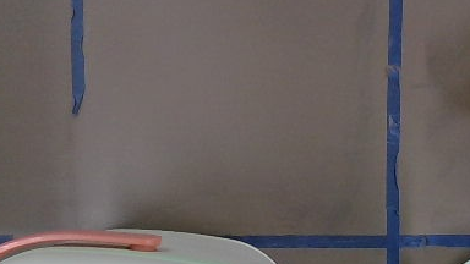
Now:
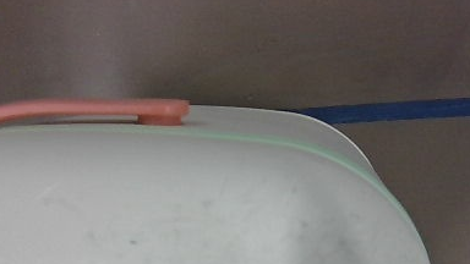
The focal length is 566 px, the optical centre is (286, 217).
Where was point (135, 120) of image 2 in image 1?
[127, 246]
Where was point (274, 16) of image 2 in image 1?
[228, 172]
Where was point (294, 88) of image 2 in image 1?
[239, 221]
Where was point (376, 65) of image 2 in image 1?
[297, 209]
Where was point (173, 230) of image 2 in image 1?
out of view
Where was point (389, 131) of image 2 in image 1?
[305, 255]
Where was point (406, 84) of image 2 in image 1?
[318, 224]
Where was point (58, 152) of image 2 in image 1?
out of view
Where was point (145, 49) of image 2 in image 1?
[134, 188]
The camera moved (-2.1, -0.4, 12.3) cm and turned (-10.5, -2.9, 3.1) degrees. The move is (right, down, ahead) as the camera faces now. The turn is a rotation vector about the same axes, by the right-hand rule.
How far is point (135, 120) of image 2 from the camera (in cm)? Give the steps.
In image 1: (127, 246)
Lens distortion: small
Without the rotation = (127, 246) rotated by (10.5, 2.9, -3.1) degrees = (156, 150)
Disparity in y = 150 − 120 = 30 px
Pixels from centre = 150 − 217 = -67 px
Depth = (focal length × move down − pixels from centre × move ahead) / disparity = (566 × (-0.4) − (-67) × 12.3) / 30 = (-226.4 − (-824.1)) / 30 = 597.7 / 30 = 19.9 cm
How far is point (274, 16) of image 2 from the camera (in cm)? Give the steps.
In image 1: (228, 172)
Lens distortion: small
Without the rotation = (228, 172) rotated by (10.5, 2.9, -3.1) degrees = (250, 68)
Disparity in y = 68 − 16 = 52 px
Pixels from centre = 68 − 217 = -149 px
Depth = (focal length × move down − pixels from centre × move ahead) / disparity = (566 × (-0.4) − (-149) × 12.3) / 52 = (-226.4 − (-1832.7)) / 52 = 1606.3 / 52 = 30.9 cm
